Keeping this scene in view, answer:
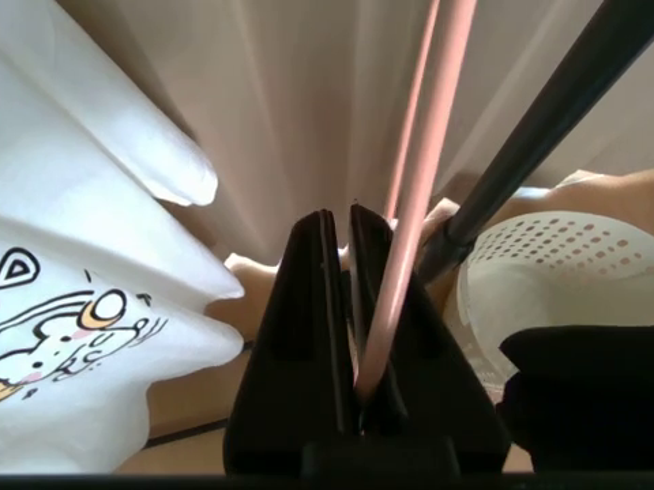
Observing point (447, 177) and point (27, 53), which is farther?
point (447, 177)

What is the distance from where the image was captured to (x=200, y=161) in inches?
16.69

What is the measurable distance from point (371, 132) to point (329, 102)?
106mm

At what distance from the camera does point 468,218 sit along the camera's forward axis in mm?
280

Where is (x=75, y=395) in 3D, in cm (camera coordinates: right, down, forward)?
(-30.0, 18.0, 51.3)

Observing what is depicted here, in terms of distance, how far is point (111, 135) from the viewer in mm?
337

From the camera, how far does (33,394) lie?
437 millimetres

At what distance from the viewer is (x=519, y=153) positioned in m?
0.206

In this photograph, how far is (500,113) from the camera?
2.343 feet

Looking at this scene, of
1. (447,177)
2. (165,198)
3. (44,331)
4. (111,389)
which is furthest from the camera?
(447,177)

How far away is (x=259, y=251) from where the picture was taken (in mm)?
957

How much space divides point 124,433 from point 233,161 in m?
0.449

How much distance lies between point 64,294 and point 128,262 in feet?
0.289

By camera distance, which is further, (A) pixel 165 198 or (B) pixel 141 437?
(B) pixel 141 437

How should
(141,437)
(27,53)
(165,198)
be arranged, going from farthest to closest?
1. (141,437)
2. (165,198)
3. (27,53)

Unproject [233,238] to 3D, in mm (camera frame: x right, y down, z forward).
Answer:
(-181, -12, 850)

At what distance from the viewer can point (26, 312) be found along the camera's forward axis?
332 mm

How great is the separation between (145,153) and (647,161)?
127.8 cm

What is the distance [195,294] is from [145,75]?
1.034 feet

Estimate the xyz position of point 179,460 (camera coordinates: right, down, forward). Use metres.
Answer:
(-0.348, 0.507, 1.022)

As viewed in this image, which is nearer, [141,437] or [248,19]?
[248,19]

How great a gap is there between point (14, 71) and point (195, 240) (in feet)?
1.030

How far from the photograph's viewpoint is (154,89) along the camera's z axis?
0.415 metres
